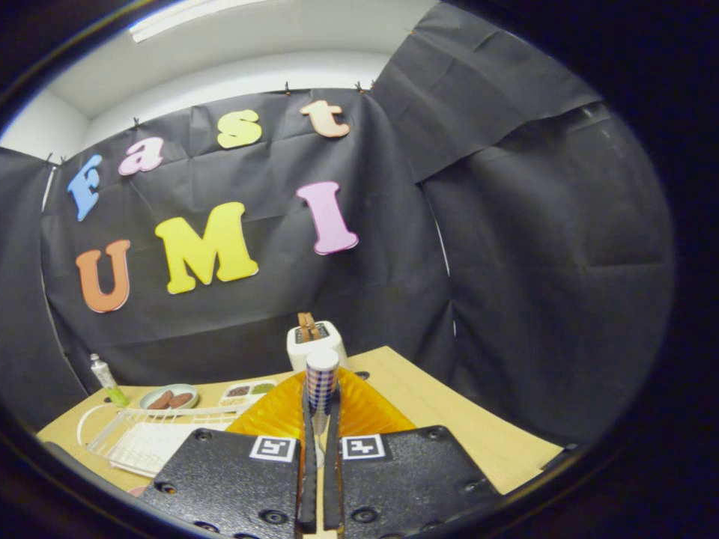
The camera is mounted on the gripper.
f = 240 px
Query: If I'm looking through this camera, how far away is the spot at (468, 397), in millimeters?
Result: Around 856mm.
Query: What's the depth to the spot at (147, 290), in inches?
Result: Around 23.4in.
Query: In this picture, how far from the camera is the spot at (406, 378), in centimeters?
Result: Roughly 49.4cm.
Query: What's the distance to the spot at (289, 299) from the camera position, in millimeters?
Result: It's about 769mm away.
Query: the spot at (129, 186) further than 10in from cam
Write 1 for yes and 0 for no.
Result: 1
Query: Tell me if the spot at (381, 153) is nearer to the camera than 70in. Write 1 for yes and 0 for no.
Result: 1
